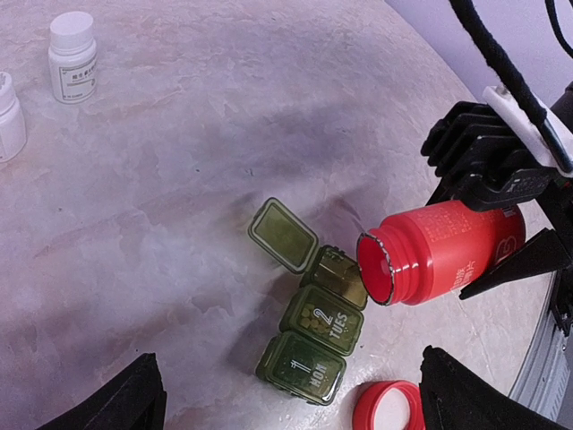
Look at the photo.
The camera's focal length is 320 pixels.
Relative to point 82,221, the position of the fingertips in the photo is lower.
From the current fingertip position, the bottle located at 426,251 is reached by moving 0.07 metres right, 0.01 metres up and 0.06 metres forward.
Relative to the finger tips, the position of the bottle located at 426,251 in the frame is higher.
